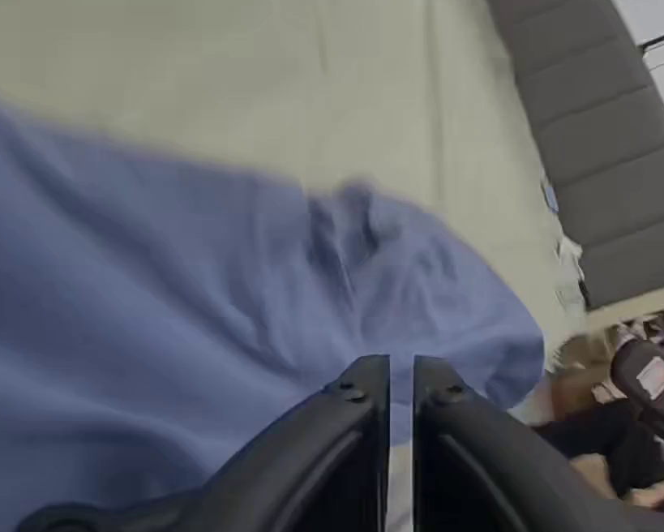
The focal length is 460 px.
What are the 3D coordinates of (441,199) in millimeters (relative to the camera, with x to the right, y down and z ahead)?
(115, -69, 473)

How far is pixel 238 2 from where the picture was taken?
0.848 ft

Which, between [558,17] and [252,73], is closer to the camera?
[252,73]

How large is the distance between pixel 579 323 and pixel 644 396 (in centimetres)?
74.8

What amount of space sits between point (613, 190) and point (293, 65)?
0.937 meters

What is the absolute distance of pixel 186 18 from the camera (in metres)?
0.218

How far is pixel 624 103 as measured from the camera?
0.904m

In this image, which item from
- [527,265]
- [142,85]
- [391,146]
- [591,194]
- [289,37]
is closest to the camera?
[142,85]

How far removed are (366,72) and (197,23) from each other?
20.6 centimetres

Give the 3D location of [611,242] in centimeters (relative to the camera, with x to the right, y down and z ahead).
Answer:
(64.5, -3.2, 94.0)

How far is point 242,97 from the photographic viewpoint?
0.815 feet

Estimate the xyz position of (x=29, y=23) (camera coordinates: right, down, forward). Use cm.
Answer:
(-12.6, -8.6, 14.3)

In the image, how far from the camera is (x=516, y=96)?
1.043m

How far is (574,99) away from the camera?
3.220ft

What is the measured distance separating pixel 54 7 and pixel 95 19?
0.85 inches

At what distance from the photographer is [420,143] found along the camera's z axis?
46.2 centimetres

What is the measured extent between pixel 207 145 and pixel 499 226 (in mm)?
503

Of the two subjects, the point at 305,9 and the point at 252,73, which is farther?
the point at 305,9

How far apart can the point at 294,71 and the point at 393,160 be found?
13.4 centimetres

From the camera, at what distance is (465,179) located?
0.557m

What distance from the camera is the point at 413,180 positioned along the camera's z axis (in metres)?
0.421

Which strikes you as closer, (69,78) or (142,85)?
(69,78)

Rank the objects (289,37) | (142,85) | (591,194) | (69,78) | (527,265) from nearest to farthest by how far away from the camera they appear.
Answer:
(69,78) < (142,85) < (289,37) < (527,265) < (591,194)
